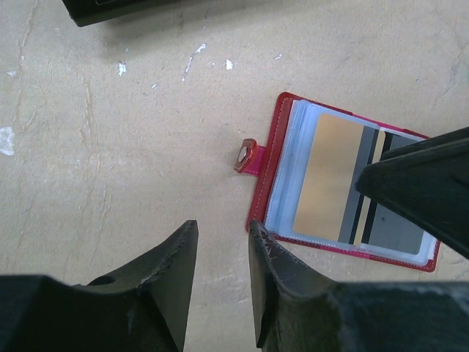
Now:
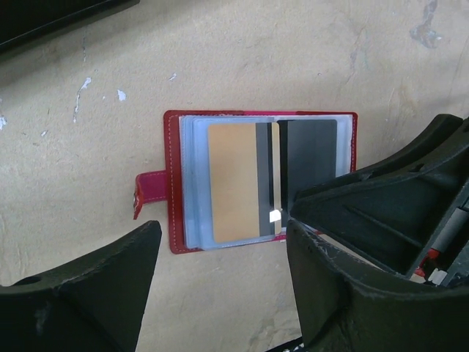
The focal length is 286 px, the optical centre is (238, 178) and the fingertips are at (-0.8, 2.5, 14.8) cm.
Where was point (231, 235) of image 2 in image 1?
[310, 230]
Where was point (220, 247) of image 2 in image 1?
[296, 239]
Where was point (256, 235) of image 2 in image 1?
[334, 238]
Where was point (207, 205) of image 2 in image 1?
[296, 191]
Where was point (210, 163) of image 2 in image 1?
[311, 150]
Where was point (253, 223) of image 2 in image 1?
[335, 225]
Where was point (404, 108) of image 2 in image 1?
out of view
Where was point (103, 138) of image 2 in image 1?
[204, 101]
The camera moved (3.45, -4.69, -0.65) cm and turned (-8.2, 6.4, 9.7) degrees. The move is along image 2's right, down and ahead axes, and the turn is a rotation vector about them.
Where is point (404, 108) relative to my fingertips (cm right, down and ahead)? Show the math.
Match in image 1: out of view, so can't triangulate
Depth ≈ 26.2 cm
Right of the camera ≈ 15.4 cm
Down from the camera ≈ -6.5 cm
From the fingertips = (right, down, depth) - fingertips = (15.4, -6.5, 26.2) - (-0.8, 2.5, 14.8) = (16.2, -9.0, 11.4) cm
Between the fingers? no
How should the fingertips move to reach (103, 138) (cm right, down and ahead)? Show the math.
Match in image 1: (204, 101)
Lens distortion: small
Corrected for the turn = (204, 101) rotated by (8.2, -6.4, -9.7) degrees = (151, 63)
Disparity in y = 63 - 138 = -75 px
Pixels from centre = 63 - 178 = -115 px
Depth = (focal length × move down - pixels from centre × move ahead) / disparity = (286 × (-4.69) - (-115) × (-0.65)) / (-75) = (-1341.34 - 74.75) / (-75) = -1416.09 / (-75) = 18.9 cm
Right of the camera = (x - centre x) × depth / focal length = (103 - 238) × 18.9 / 286 = -8.9 cm
Down from the camera = (y - centre y) × depth / focal length = (138 - 178) × 18.9 / 286 = -2.6 cm
From the fingertips = (right, down, depth) - fingertips = (-8.9, -2.6, 18.9) - (-0.8, 2.5, 14.8) = (-8.1, -5.1, 4.1) cm
Between the fingers? no
